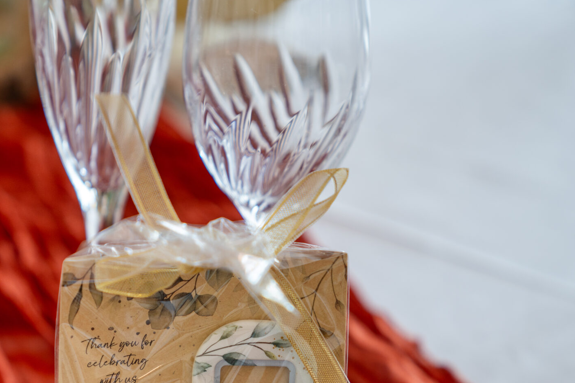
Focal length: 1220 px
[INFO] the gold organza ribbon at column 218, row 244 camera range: 41.3 cm
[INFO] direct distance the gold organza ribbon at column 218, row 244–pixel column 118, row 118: 6.2 cm
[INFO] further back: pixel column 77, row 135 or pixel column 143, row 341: pixel column 77, row 135
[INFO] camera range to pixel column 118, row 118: 43.6 cm
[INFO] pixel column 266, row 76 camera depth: 43.7 cm
